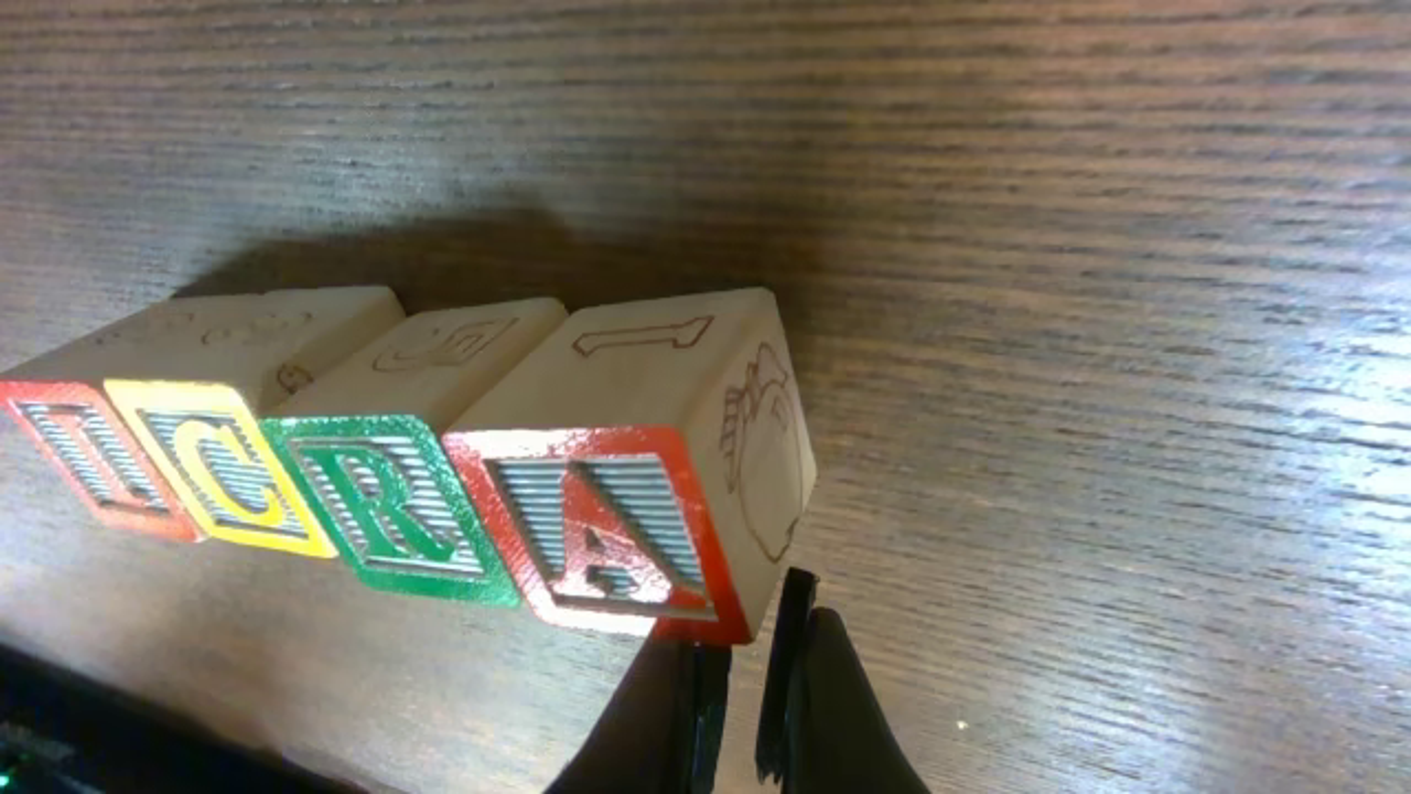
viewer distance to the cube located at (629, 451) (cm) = 6.8
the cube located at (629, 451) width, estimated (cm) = 4.2
